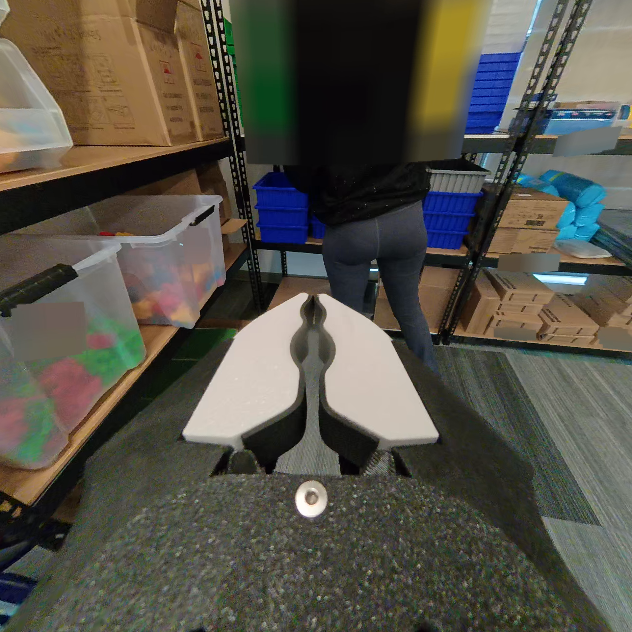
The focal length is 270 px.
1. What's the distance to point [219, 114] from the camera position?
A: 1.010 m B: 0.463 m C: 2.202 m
A
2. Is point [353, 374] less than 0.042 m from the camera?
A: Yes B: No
B
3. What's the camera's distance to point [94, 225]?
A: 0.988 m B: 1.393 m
A
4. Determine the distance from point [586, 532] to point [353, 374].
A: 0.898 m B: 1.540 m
B
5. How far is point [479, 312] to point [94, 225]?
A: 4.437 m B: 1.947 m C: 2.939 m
B
